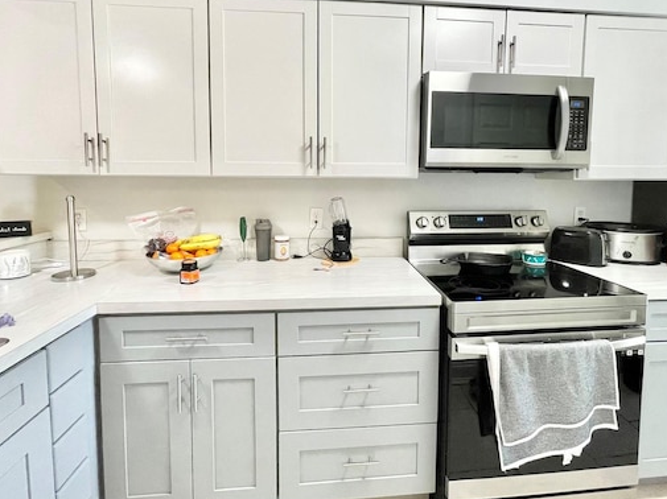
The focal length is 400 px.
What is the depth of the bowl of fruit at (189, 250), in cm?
175.9
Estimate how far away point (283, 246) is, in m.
1.982
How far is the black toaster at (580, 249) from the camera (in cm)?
201.0
